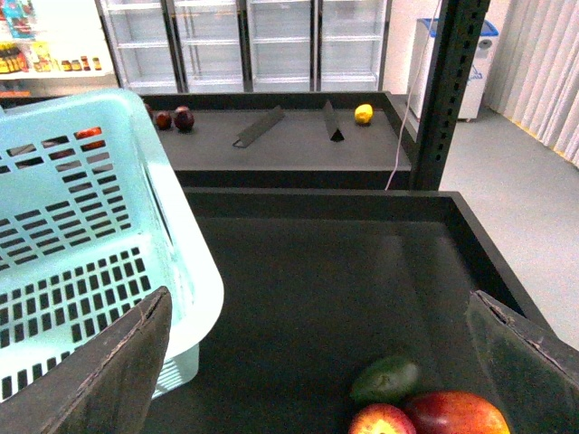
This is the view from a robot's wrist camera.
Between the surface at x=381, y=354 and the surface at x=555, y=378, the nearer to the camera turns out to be the surface at x=555, y=378.
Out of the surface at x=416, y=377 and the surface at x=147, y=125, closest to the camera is the surface at x=147, y=125.
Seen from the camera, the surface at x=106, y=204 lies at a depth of 41.1cm.
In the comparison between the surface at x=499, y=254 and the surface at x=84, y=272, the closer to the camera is the surface at x=84, y=272.
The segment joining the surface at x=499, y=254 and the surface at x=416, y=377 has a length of 29.9cm.
